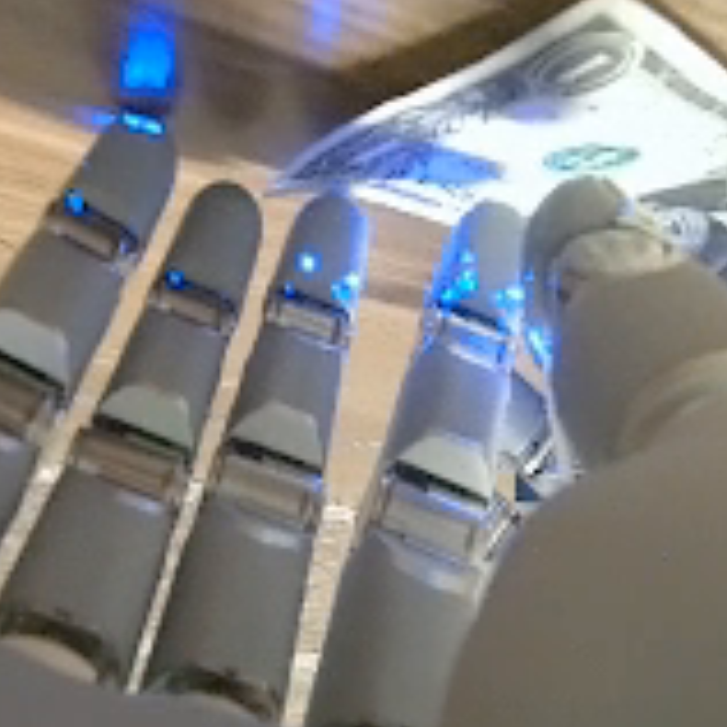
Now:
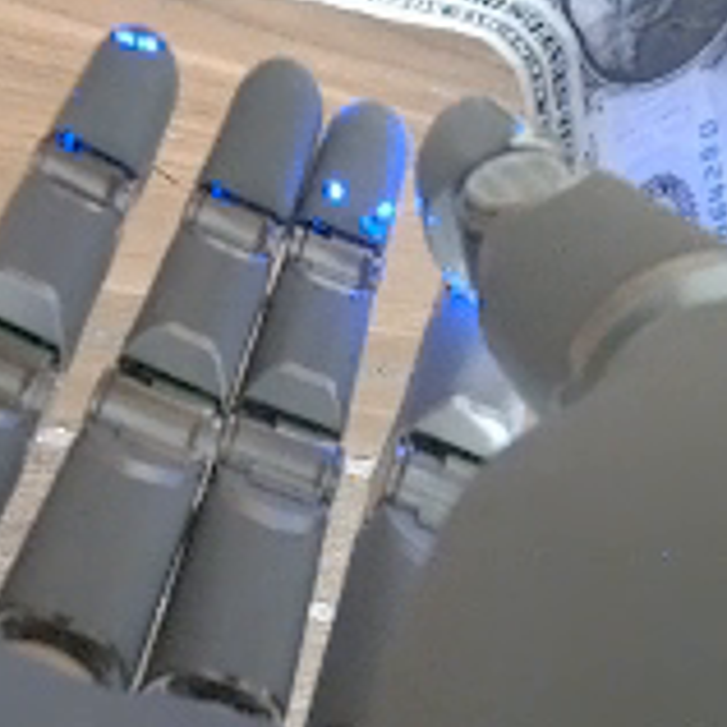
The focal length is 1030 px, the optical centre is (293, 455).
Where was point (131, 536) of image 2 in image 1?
moved
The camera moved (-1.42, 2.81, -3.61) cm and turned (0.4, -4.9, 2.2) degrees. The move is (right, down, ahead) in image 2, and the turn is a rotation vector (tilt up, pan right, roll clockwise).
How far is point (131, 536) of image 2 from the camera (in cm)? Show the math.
In image 1: it moved, so can't triangulate
Depth by eye ≈ 10.7 cm
